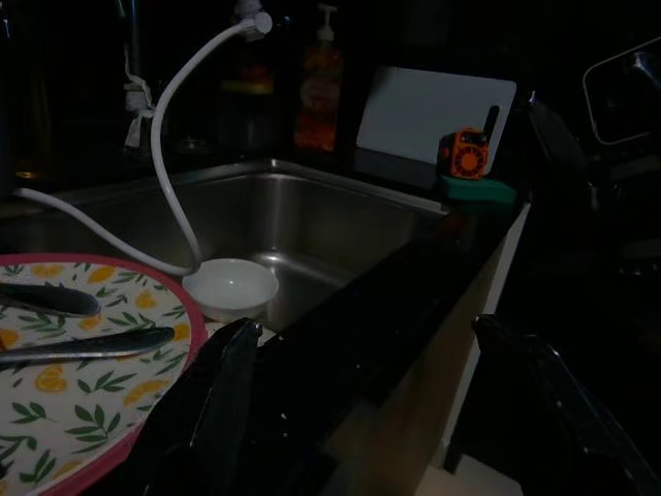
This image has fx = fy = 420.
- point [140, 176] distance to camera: 54.3 centimeters
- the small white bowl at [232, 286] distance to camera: 63.9 centimeters
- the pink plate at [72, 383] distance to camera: 20.2 centimeters
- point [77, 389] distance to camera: 19.9 centimeters
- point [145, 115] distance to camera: 54.2 centimeters
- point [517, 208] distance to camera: 68.5 centimeters
